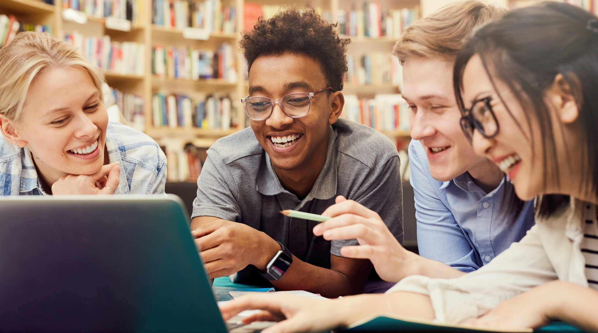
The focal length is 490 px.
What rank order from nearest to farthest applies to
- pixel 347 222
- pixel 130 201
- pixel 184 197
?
pixel 130 201 → pixel 347 222 → pixel 184 197

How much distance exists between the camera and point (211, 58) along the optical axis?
14.0 feet

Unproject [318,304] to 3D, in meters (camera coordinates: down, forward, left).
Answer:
(0.19, 0.70, -0.03)

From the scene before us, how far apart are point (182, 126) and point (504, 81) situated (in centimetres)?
377

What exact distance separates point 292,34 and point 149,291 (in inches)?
42.2

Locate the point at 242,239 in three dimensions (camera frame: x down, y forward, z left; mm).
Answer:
(174, 1185, 136)

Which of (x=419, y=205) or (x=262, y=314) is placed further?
(x=419, y=205)

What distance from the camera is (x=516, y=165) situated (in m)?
0.76

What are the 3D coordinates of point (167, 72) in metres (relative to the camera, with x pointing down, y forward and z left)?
(-0.80, 4.17, 1.12)

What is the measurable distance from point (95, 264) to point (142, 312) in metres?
0.10

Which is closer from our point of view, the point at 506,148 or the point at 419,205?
the point at 506,148

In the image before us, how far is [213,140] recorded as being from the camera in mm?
4427

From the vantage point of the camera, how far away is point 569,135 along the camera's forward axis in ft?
2.29

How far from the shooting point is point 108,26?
3803mm

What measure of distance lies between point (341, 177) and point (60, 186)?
797mm

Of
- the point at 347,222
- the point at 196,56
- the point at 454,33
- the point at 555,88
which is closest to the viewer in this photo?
the point at 555,88

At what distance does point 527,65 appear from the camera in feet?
2.33

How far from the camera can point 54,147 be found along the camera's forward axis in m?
1.29

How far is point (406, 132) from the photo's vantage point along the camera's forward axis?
170 inches

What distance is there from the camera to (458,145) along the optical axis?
113cm

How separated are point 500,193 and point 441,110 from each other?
273mm

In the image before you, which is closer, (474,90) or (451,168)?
(474,90)

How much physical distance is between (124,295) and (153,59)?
3.74 m
